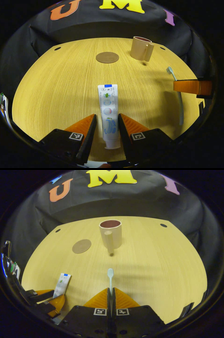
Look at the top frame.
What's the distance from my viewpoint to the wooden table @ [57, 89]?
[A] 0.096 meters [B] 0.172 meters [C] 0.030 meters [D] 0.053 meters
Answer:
B
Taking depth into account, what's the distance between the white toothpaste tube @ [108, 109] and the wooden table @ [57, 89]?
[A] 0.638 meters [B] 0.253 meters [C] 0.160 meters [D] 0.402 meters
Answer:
C
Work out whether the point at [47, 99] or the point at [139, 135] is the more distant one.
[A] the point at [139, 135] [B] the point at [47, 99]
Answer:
B
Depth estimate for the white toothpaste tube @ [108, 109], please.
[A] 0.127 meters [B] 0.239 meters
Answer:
A
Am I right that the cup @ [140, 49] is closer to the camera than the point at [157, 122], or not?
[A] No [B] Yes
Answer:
A
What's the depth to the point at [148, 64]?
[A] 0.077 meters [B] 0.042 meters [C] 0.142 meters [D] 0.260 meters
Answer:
D
